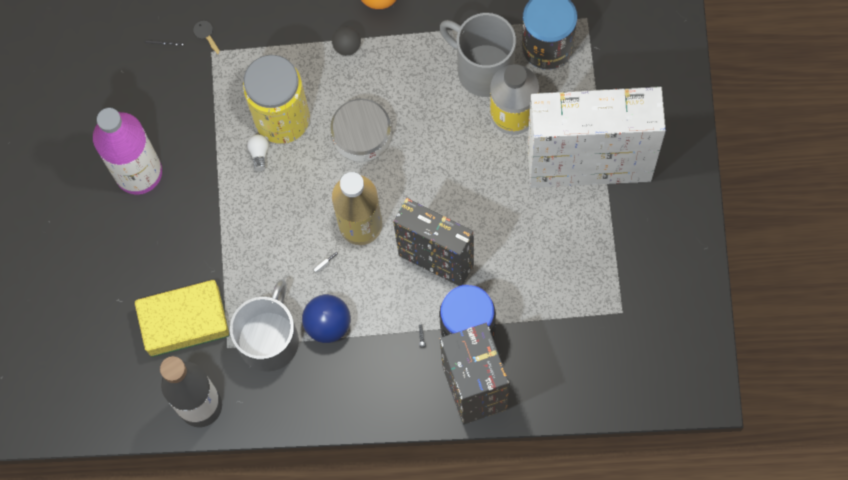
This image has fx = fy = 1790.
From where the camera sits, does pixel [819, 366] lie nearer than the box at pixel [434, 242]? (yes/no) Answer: no
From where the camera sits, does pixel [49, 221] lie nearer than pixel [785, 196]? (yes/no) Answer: yes
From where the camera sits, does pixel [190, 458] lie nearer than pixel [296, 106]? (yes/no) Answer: no
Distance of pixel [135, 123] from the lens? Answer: approximately 239 cm
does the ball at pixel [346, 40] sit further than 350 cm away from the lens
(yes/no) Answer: no
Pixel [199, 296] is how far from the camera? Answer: approximately 244 cm
